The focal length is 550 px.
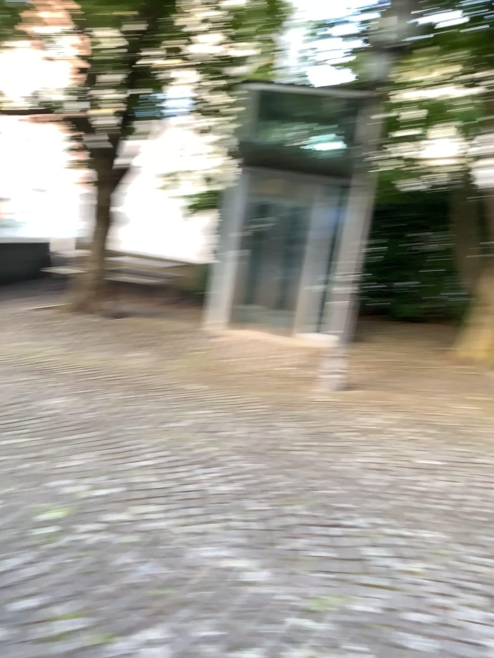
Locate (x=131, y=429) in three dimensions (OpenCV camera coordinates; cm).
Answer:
(-77, 73, 368)

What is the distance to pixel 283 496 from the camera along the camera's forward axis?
2803 millimetres

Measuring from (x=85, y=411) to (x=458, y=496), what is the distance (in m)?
2.56

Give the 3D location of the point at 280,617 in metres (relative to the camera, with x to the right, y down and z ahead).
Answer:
(0.12, 1.02, 1.88)

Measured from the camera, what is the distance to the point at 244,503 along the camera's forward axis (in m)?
2.68

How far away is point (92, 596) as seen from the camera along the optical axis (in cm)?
190

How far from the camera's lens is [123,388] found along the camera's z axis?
4660mm

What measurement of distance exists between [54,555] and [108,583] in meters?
0.30

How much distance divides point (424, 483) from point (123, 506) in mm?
1691

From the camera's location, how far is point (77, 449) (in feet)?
10.6

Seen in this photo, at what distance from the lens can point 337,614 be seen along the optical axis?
191 centimetres

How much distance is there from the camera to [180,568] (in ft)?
6.91

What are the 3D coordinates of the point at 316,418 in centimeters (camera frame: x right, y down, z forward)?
(54, 75, 422)

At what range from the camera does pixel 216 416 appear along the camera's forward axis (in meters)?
4.12

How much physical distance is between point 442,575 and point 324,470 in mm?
1083

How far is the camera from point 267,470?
313 cm

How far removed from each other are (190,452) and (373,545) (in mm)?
1319
